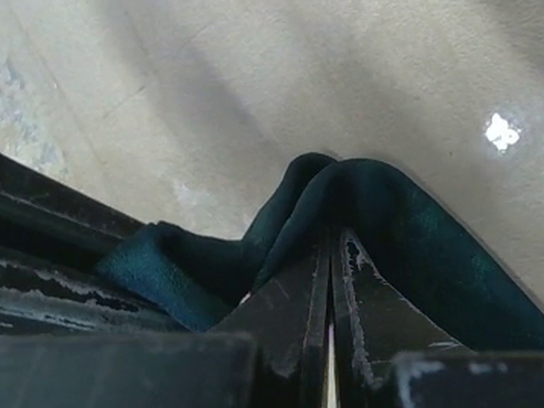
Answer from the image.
Of the pair the surface at (154,191) and the surface at (430,162), the one farther out is the surface at (154,191).
In camera coordinates, the surface at (499,183) has a depth of 13 centimeters.
Along the camera's viewing axis, the surface at (374,223) is 14 centimeters out.
The estimated distance from the surface at (154,191) to the surface at (489,102) is 12 centimeters.
From the surface at (281,67) to the surface at (499,183) it is 7 centimeters.
The distance from the camera to the surface at (489,102) comes out to 13 centimeters.
The picture puts the surface at (281,67) at a depth of 16 centimeters.
